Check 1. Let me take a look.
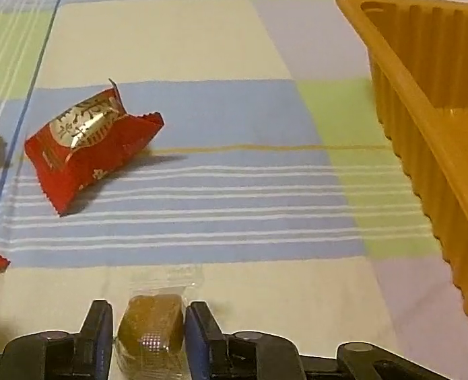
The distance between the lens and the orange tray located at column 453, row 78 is 29.6 cm.
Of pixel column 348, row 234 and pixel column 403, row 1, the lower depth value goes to pixel column 348, row 234.
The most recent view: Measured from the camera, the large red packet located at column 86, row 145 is 22.9 cm away.
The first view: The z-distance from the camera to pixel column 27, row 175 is 24.9 cm.
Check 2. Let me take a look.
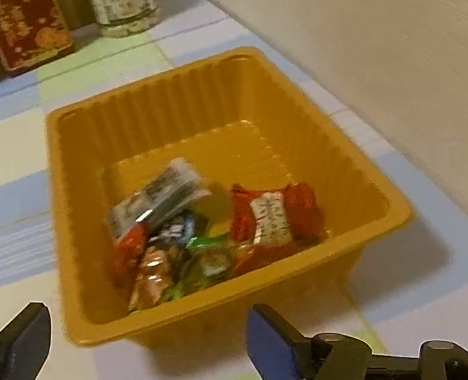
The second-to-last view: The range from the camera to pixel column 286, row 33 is 37.7 cm.
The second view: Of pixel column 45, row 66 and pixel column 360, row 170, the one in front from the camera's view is pixel column 360, row 170.
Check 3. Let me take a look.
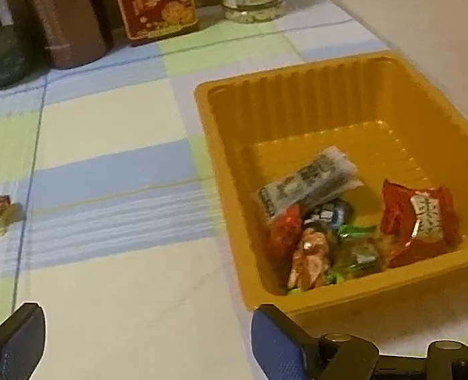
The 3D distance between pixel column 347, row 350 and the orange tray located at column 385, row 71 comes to 43.8 cm.
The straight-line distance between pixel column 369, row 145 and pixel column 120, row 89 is 32.5 cm.
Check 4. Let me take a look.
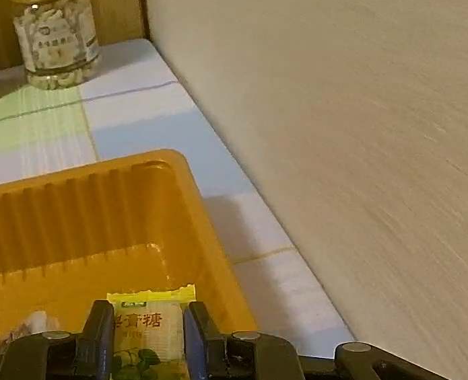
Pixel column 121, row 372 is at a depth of 12.5 cm.
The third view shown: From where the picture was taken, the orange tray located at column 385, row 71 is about 48.3 cm away.
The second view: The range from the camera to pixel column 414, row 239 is 36.0 cm.
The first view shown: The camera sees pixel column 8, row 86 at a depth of 31.5 cm.
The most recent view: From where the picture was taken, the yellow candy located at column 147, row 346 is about 12.9 cm away.
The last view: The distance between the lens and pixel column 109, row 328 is 11.7 cm.
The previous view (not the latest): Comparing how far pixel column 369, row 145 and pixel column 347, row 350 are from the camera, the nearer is pixel column 347, row 350.
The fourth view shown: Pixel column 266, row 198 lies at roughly 42.1 cm from the camera.
